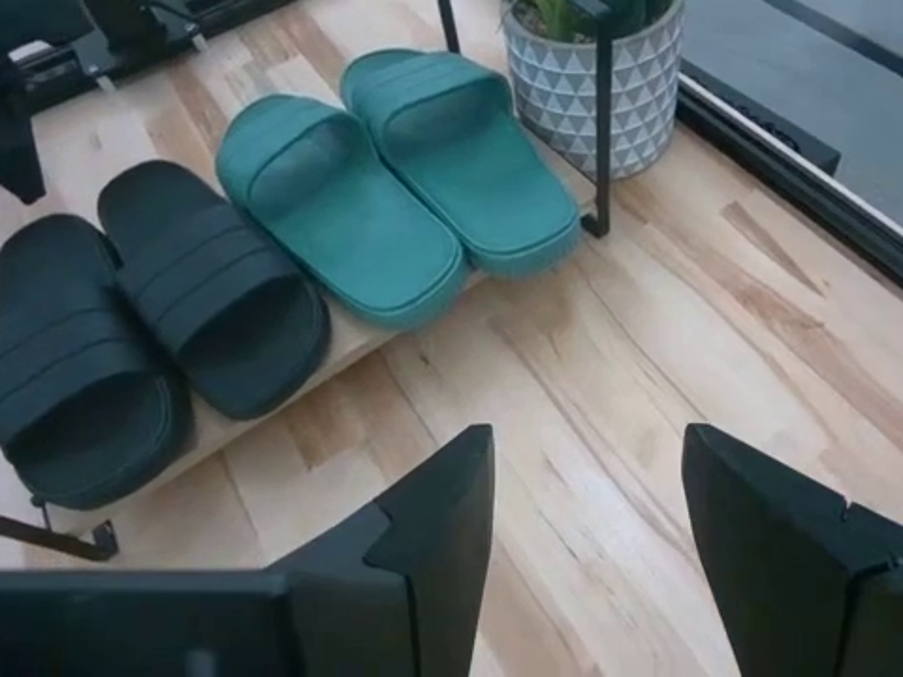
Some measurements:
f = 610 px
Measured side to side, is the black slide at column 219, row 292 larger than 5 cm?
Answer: Yes.
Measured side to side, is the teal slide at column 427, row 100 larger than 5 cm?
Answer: Yes.
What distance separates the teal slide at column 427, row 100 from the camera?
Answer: 41.8 cm.
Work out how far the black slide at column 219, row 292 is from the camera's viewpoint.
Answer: 35.9 cm.
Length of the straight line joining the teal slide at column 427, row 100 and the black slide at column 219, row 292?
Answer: 18.7 cm.
